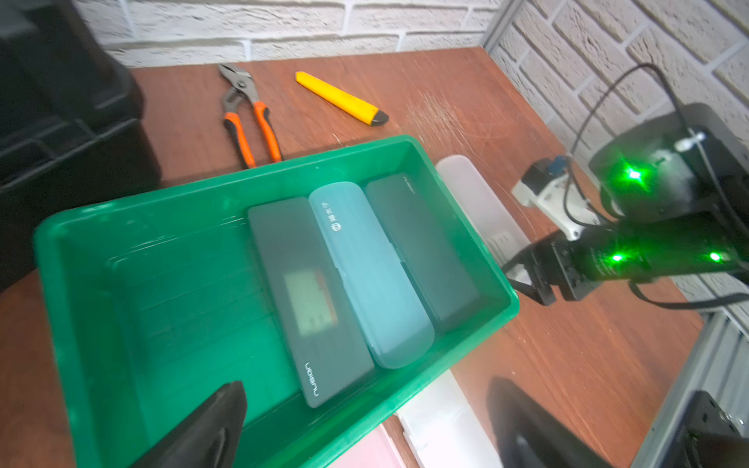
Counting only the direction the gripper points, the green storage box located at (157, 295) is ahead of the jaw tips by 14 cm.
The lateral move that lines the hand up with the green storage box is 20 cm to the left.
